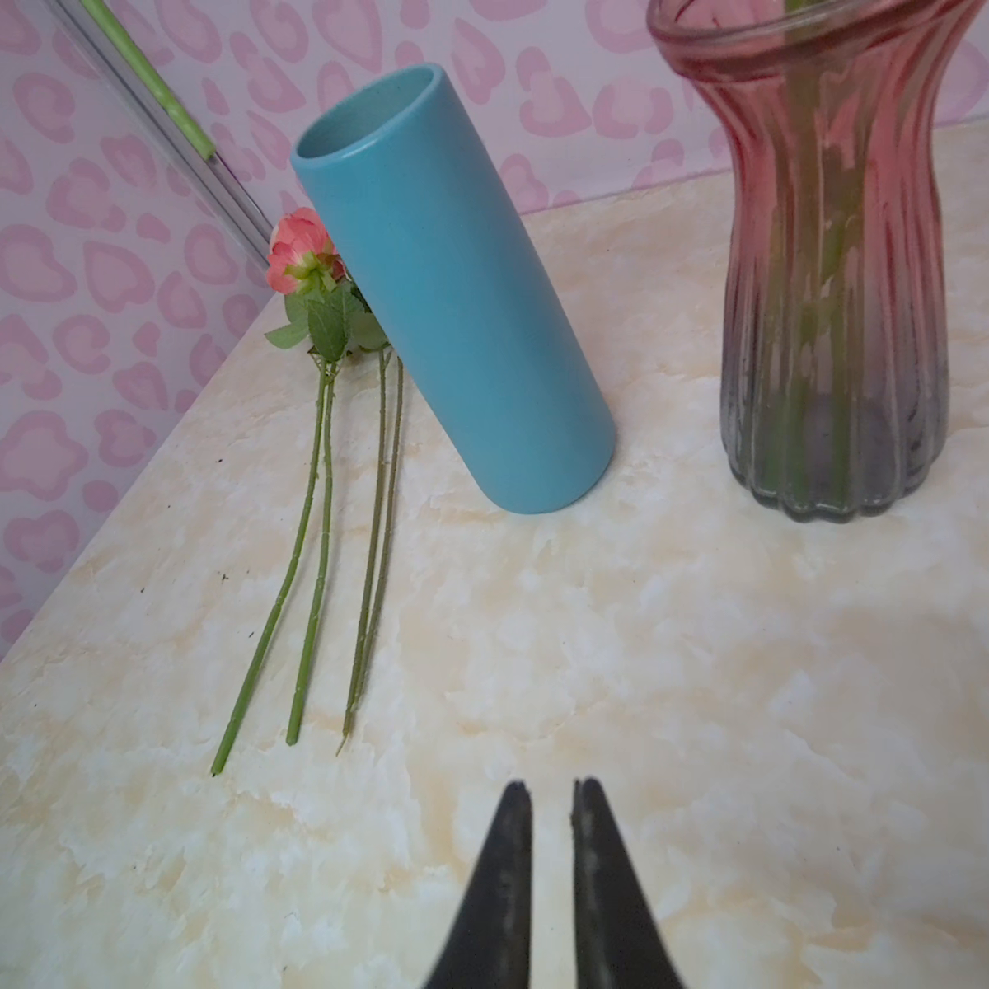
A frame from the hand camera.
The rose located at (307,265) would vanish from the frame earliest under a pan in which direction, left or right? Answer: right
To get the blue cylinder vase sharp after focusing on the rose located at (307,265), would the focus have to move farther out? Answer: no
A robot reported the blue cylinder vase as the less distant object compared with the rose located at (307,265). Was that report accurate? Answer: yes
